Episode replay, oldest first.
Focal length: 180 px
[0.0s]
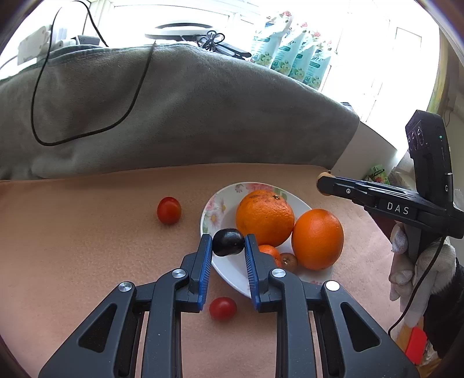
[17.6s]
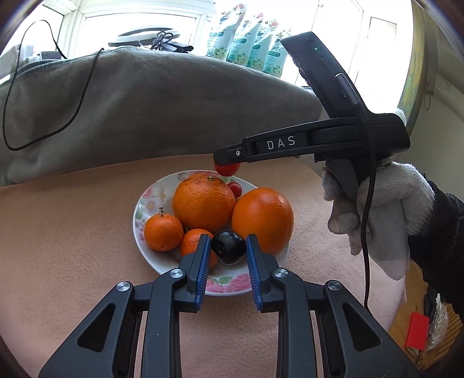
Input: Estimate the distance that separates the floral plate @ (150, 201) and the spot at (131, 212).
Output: My estimate is 37 millimeters.
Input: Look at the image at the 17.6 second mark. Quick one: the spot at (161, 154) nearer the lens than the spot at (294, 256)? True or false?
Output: False
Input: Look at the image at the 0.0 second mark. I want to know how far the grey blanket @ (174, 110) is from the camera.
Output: I'd say 196 millimeters.
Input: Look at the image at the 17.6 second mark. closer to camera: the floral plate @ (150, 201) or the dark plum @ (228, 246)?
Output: I'd say the dark plum.
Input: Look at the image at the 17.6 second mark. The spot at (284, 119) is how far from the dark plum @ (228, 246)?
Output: Approximately 334 millimeters.
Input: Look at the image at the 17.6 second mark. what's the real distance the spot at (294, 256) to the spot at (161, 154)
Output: Looks like 254 millimeters.
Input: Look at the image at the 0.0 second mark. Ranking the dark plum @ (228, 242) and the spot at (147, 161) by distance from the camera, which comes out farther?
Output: I think the spot at (147, 161).
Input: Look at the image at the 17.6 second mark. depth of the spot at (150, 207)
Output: It's 188 millimeters away.
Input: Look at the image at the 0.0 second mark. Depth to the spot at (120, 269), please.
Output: 148 millimeters from the camera.
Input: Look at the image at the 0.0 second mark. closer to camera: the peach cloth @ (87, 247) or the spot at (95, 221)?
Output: Closer: the peach cloth @ (87, 247)
